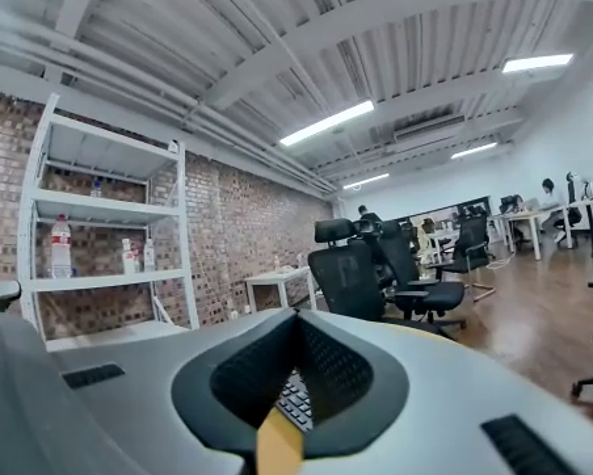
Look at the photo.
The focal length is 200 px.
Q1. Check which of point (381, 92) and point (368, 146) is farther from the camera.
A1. Point (368, 146).

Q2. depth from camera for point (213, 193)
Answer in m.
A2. 2.23 metres.

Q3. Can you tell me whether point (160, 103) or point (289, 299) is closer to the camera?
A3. Point (160, 103).

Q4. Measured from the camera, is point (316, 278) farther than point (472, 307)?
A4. No.

